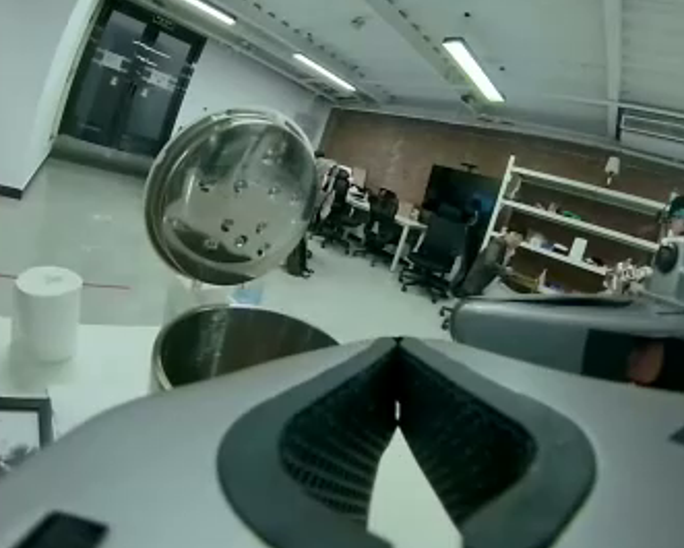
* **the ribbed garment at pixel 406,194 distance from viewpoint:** not visible
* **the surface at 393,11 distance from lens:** 2.3 m
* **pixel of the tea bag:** not in view
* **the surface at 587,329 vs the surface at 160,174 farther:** the surface at 160,174
